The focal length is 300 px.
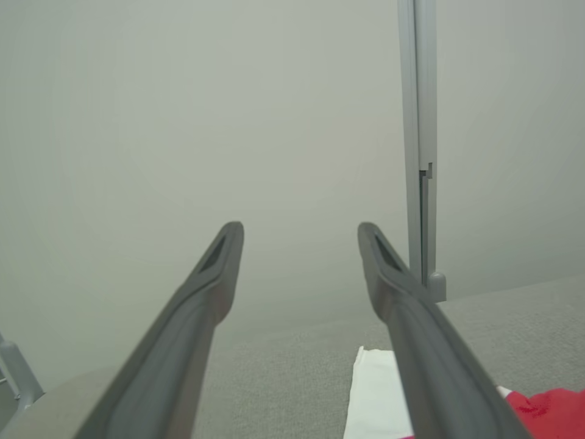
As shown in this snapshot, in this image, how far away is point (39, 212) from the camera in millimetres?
616

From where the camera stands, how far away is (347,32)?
1.710 feet

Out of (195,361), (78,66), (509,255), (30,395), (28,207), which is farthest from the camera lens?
(30,395)

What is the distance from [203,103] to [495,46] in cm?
56.7

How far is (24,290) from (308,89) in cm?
75.2

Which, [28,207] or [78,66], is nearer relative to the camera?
[78,66]

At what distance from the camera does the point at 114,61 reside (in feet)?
1.750

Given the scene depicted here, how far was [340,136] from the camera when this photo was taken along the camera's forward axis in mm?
579

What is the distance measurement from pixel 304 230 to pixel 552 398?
0.469 meters

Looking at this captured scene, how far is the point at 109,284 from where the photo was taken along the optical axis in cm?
67.4

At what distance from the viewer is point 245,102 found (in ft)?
1.830

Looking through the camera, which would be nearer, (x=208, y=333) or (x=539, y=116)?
(x=208, y=333)

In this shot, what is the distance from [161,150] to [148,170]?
47 millimetres

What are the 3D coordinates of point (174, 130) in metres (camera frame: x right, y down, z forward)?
(-0.222, -0.168, 0.571)

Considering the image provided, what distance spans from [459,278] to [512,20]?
0.552m

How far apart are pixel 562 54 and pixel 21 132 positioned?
1.059 metres

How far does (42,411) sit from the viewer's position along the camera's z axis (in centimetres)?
37.4

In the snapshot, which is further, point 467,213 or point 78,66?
point 467,213

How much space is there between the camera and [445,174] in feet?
2.006

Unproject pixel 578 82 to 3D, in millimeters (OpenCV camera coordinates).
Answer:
(586, -282, 548)

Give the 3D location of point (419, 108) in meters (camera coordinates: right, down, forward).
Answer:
(0.253, -0.221, 0.571)

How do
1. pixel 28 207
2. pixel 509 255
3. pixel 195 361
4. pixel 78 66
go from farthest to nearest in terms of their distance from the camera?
1. pixel 509 255
2. pixel 28 207
3. pixel 78 66
4. pixel 195 361

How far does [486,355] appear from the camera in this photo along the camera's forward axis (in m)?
0.302
